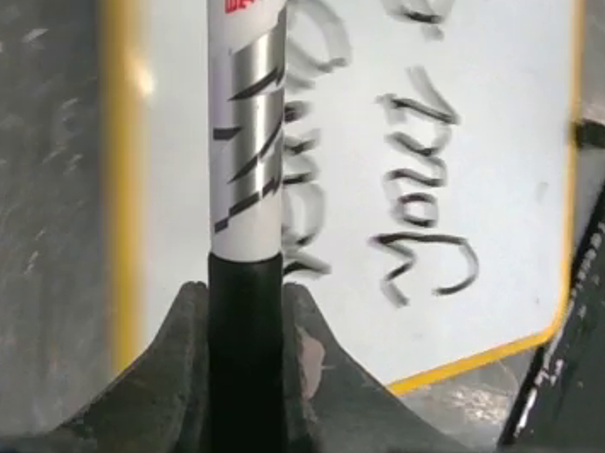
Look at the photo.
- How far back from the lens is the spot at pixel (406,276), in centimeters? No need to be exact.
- 31 centimeters
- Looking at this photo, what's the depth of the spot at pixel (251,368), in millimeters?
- 111 millimeters
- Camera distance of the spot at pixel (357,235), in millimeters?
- 285 millimeters
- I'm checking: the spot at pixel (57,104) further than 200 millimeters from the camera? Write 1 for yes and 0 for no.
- 1
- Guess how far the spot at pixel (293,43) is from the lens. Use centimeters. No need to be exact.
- 25 centimeters
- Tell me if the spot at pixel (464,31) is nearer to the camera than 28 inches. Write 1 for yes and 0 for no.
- 1
